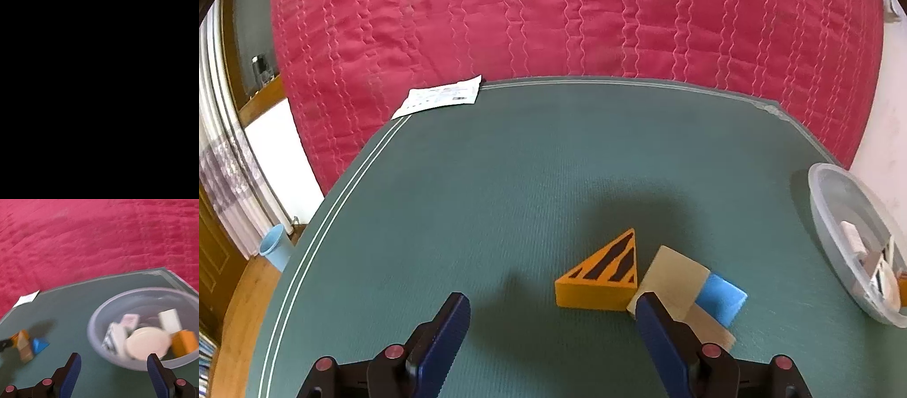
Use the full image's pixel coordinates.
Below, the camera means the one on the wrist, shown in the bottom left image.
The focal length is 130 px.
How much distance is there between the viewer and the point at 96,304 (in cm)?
37.8

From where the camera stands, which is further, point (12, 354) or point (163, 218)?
point (163, 218)

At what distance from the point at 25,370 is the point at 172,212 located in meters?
0.756

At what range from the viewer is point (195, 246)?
1.620 ft

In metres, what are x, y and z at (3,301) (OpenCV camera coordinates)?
(-0.650, -0.005, 0.746)

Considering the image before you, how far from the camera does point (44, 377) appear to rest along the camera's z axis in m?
0.185

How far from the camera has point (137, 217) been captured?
50.0cm

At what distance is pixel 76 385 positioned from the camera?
0.163m

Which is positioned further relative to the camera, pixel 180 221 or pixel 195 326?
pixel 180 221

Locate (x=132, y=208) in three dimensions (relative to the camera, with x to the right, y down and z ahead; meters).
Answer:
(0.129, -0.405, 0.488)

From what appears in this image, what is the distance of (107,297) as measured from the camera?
15.95 inches

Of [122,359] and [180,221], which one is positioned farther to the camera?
[180,221]

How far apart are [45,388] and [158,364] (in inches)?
3.05

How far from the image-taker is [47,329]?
326mm

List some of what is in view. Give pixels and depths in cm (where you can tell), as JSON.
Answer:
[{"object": "clear plastic bowl", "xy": [196, 305]}, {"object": "white disc", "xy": [145, 343], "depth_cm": 17.7}, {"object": "orange block", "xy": [186, 343], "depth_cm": 13.0}]

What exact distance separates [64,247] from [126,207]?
13.24 inches

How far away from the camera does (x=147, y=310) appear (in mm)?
280

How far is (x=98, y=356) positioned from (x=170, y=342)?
0.117 meters
